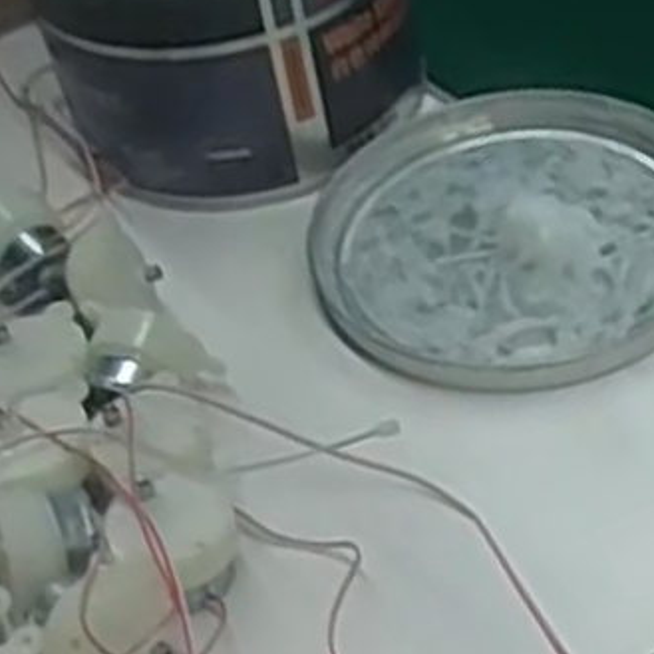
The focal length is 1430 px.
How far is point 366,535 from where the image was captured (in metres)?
0.373

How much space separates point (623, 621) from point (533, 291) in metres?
0.127

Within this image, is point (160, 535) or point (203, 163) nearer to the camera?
point (160, 535)

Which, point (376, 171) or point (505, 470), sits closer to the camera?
point (505, 470)

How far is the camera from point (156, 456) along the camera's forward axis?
376mm

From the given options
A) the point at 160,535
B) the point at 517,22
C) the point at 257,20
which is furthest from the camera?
the point at 517,22

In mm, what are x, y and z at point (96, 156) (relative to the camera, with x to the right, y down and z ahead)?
(-78, -58, 502)

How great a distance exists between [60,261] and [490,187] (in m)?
0.141

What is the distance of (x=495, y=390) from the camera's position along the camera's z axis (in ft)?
1.343

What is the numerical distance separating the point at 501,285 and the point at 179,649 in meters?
0.157

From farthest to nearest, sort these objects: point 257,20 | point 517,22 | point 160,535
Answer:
point 517,22 → point 257,20 → point 160,535

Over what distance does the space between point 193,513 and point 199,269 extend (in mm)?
119

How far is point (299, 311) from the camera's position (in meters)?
0.441

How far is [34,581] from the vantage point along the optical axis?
14.39 inches

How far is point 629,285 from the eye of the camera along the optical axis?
431mm

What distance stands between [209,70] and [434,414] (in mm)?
130

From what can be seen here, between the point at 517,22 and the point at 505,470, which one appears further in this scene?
the point at 517,22

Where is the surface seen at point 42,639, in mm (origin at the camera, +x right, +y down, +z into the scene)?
(-66, 73, 340)

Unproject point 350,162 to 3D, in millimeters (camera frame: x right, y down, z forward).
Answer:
(8, -55, 482)

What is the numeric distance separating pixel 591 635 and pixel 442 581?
0.142 ft

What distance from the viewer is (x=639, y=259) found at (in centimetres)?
43.8

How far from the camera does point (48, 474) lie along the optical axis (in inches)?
15.03

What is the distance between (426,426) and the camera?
0.404m
